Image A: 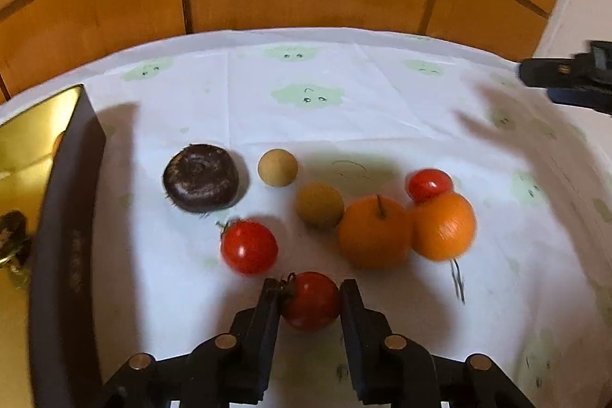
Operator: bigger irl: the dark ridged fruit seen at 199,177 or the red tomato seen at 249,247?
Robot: the dark ridged fruit
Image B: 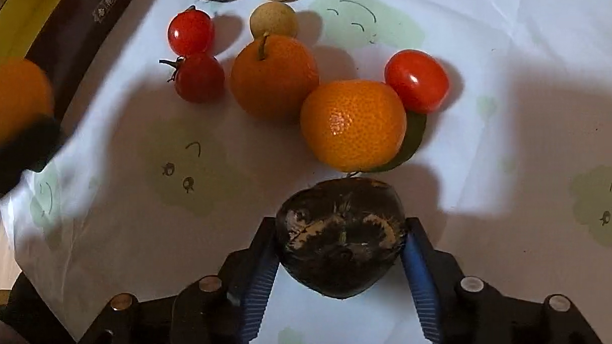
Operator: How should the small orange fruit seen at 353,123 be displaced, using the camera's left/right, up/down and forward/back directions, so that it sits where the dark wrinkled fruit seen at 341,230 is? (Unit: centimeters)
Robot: left by 0.4 centimeters, down by 3.5 centimeters, back by 1.5 centimeters
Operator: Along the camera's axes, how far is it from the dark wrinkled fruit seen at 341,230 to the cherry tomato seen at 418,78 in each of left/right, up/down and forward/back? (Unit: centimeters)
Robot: right by 3.3 centimeters, up by 5.6 centimeters, forward by 3.4 centimeters
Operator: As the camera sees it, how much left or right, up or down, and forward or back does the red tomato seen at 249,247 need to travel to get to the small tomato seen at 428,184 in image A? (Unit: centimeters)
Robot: right by 10.6 centimeters, up by 3.5 centimeters, forward by 4.2 centimeters
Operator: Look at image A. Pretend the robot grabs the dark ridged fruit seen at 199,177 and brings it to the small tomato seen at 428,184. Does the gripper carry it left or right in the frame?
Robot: right
